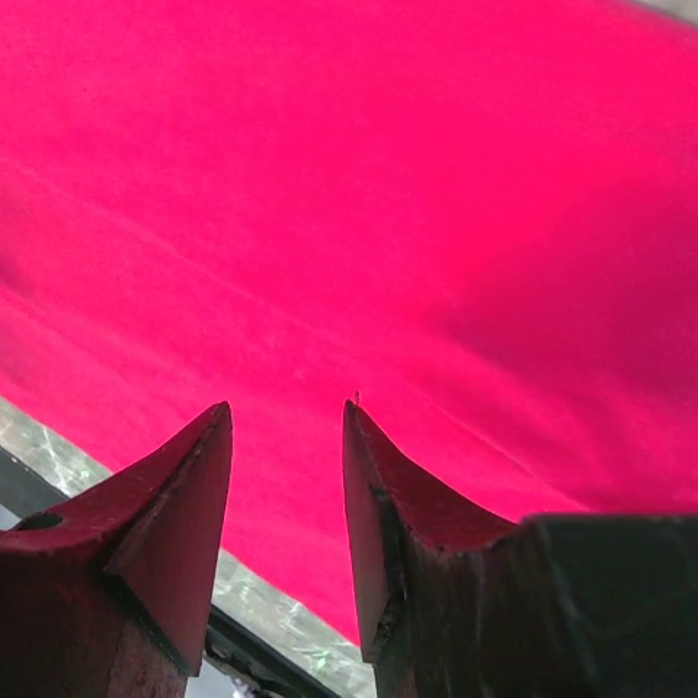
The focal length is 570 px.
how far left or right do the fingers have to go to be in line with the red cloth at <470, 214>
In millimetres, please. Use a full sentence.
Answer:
The off-center distance of the red cloth at <470, 214> from the gripper centerline is 48 millimetres right.
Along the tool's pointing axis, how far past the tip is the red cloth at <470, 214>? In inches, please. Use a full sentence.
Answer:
The fingertips would come level with the red cloth at <470, 214> after a forward move of 1.6 inches.
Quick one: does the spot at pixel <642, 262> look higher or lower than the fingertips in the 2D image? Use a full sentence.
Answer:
The spot at pixel <642, 262> is higher in the 2D image.
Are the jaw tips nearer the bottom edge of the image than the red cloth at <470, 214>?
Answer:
Yes.
